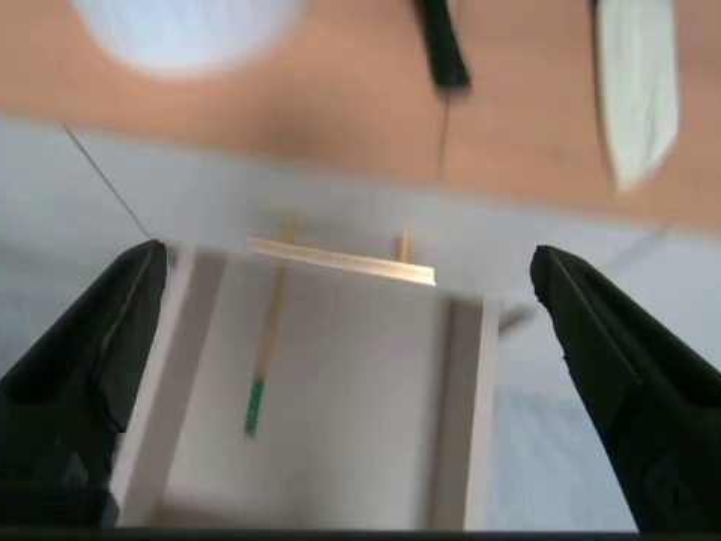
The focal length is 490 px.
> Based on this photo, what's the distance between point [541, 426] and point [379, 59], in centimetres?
Looks like 83 centimetres.
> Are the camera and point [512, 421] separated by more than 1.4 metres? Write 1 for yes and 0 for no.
0
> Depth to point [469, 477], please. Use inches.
Roughly 20 inches.
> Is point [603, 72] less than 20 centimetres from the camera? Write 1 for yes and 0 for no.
0
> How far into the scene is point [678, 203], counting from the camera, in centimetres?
Depth: 27 centimetres.
